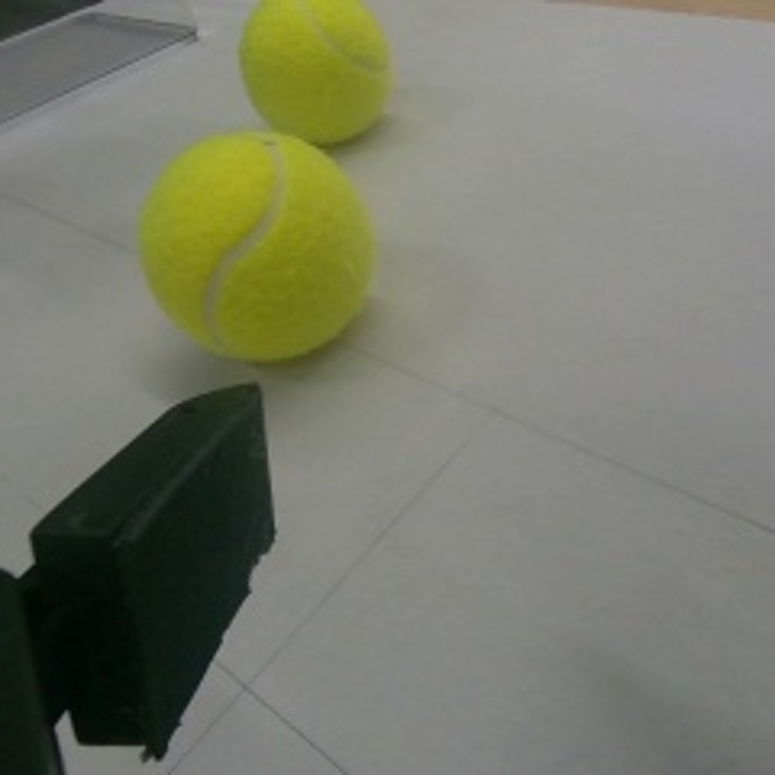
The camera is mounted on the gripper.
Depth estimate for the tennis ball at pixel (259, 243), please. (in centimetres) 18.0
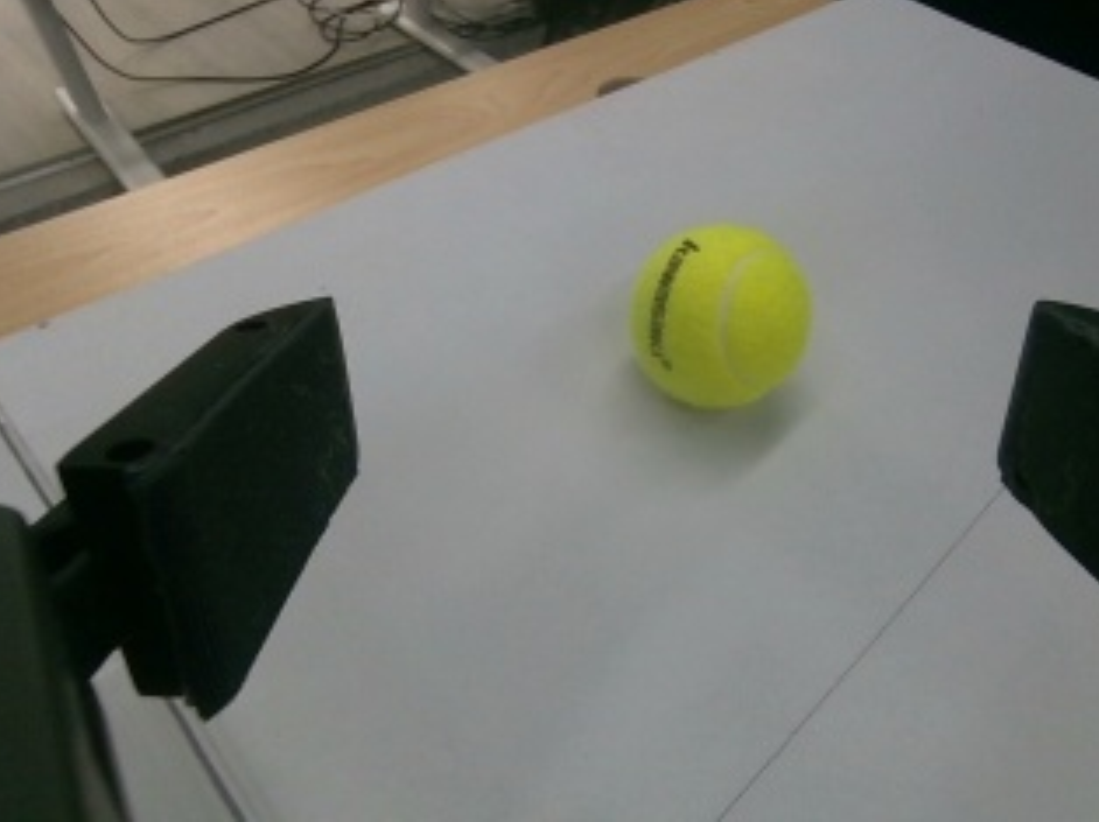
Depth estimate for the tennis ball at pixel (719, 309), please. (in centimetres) 24.9
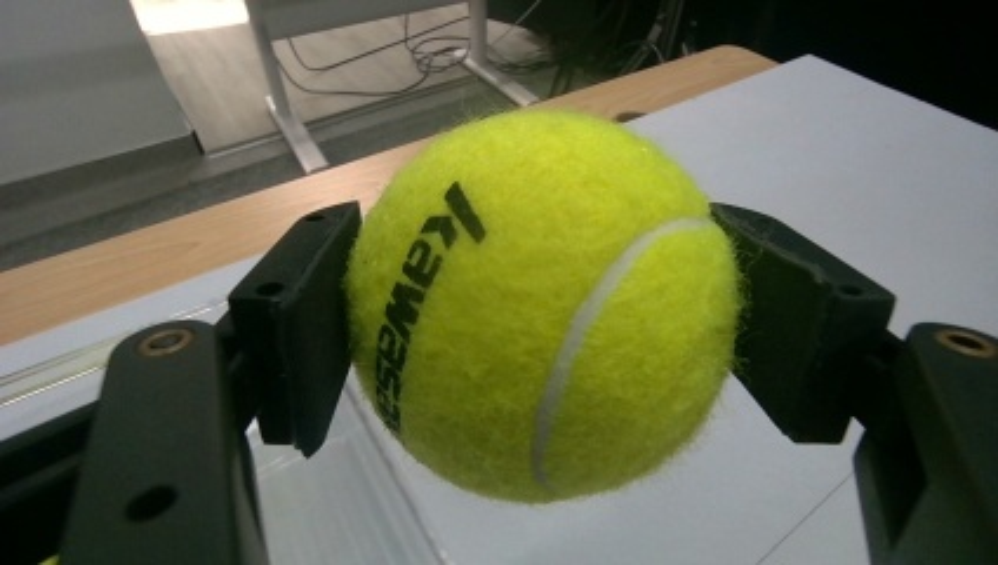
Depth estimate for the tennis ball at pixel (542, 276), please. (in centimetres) 7.1
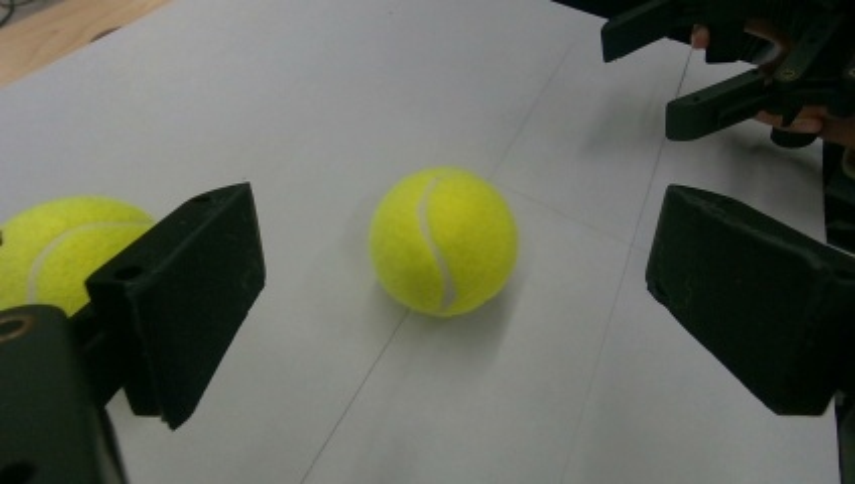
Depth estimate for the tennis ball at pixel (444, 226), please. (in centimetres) 17.0
